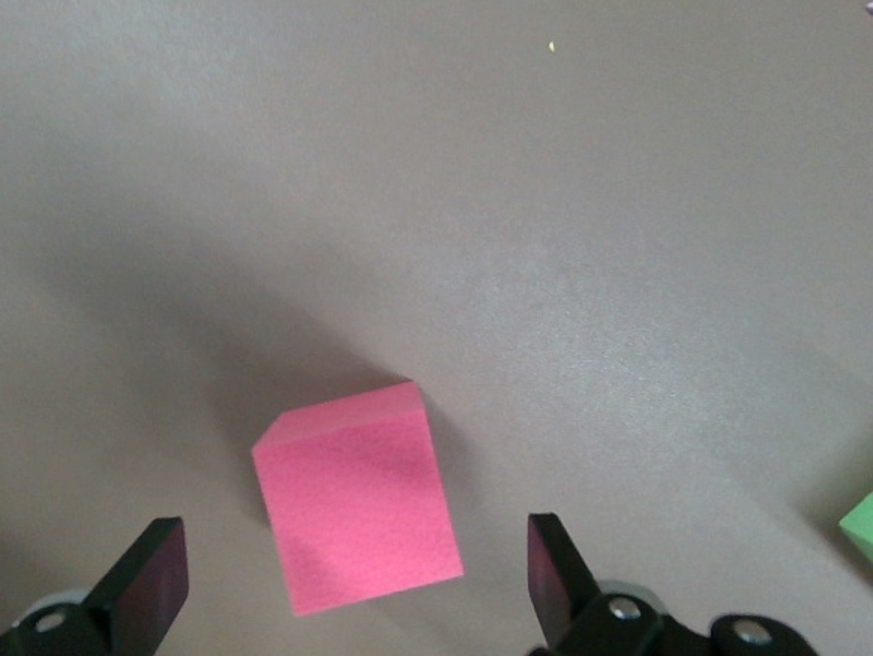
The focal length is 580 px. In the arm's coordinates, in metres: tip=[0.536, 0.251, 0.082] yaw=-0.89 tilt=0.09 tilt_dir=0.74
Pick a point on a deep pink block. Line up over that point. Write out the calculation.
Deep pink block: at (348, 473)
Spot straight below the gripper: (363, 490)
Error right in the image ≈ -0.005 m
Error up in the image ≈ 0.005 m
Image right, in the arm's axes = (cos(yaw), sin(yaw)) = (cos(-0.89), sin(-0.89)) = (0.629, -0.777)
Image up, in the arm's axes = (-sin(yaw), cos(yaw)) = (0.777, 0.629)
Move = error right × image right + error up × image up = -0.005 × (0.629, -0.777) + 0.005 × (0.777, 0.629) = (0.001, 0.007) m
New position = tip + move = (0.536, 0.251) + (0.001, 0.007) = (0.537, 0.258) m
Distance to move = √(0.001² + 0.007²) = 0.007 m
Lined up before the move (within 0.02 m)? 0.007 < 0.02, so yes
